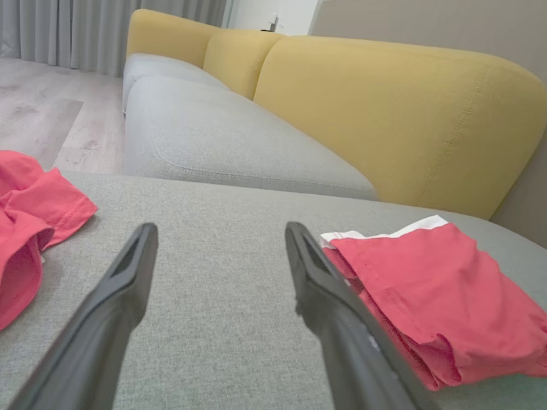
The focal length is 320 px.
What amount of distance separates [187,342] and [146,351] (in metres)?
0.026

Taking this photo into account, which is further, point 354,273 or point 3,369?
point 354,273

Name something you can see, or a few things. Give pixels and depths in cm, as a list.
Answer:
- yellow backrest [391, 111]: 87.8 cm
- garment [444, 294]: 25.8 cm

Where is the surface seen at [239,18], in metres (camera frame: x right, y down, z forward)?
(-0.309, -1.708, 2.918)

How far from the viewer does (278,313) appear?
9.48 inches

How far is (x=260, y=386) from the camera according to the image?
18.6 cm

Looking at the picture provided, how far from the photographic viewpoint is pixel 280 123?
1082 millimetres

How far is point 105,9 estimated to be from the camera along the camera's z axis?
2886 mm

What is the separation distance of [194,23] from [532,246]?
271.6cm

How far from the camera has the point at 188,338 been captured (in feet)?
0.642

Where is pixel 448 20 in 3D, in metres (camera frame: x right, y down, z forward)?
(0.571, -0.608, 1.138)

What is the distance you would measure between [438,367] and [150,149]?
0.598 m

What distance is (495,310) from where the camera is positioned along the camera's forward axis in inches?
9.96

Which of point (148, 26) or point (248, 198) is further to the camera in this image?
point (148, 26)

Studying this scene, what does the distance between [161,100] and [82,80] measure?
223.7cm

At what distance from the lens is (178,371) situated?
0.576ft

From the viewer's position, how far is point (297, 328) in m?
0.233

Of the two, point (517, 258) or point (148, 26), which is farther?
point (148, 26)
